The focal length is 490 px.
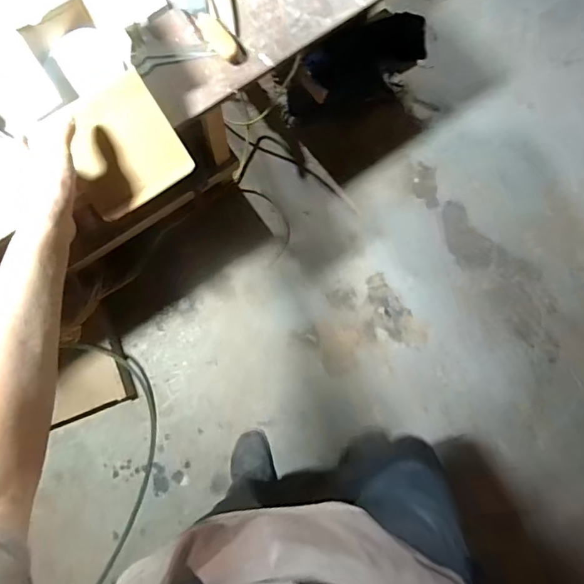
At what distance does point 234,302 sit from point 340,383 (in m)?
0.37

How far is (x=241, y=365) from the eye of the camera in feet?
4.82

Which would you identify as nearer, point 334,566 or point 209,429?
point 334,566

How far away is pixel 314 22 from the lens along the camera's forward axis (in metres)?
0.68

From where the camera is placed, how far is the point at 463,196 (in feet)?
5.37

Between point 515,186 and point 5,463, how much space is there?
5.375 ft

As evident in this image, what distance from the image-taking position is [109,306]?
1389 millimetres

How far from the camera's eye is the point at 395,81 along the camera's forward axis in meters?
1.64

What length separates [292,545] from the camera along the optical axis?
0.51 meters

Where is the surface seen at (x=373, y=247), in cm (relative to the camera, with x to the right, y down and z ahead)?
(24.0, -14.7, 153.1)

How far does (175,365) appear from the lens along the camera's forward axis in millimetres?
1451

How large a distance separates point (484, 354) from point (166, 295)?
92.9 cm

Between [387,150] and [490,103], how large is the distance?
0.41 m

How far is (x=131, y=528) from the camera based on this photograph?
4.574 ft

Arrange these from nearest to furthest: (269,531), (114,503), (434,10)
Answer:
(269,531), (114,503), (434,10)

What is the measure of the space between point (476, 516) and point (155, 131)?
4.227 ft

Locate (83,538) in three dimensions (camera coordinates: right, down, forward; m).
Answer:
(-0.555, 0.628, 1.369)

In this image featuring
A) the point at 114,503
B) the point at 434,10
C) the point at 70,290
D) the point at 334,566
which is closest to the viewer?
the point at 334,566

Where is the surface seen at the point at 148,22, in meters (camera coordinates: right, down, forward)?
(-0.212, -0.398, 0.655)

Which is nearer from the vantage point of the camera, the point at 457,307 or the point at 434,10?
the point at 457,307

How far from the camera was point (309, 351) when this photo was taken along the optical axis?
4.812ft

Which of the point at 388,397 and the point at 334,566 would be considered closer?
the point at 334,566

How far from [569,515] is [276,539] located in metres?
1.21
